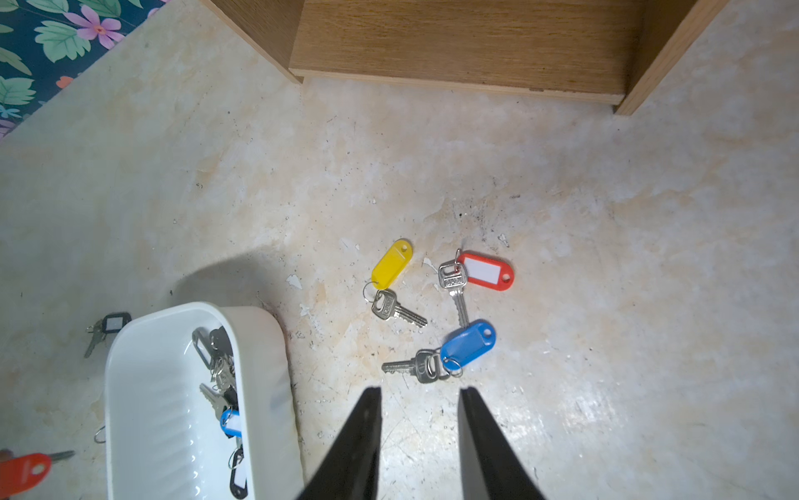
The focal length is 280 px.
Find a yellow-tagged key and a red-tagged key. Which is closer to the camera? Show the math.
Yellow-tagged key: at (398, 256), depth ~ 25.3 cm
Red-tagged key: at (489, 271), depth ~ 22.8 cm
Depths: 22.8 < 25.3
Answer: red-tagged key
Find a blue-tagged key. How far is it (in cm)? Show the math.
Location: (475, 341)
Endpoints: (443, 364), (493, 328)
Span in pixels = sqrt((493 - 443)**2 + (364 - 328)**2) = 62 px
Physical span ~ 4.9 cm
Depth = focal length * physical span / span in pixels = 280 * 4.9 / 62 = 22.1 cm
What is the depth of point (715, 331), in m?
0.186
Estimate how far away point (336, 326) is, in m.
0.268
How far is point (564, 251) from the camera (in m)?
0.216
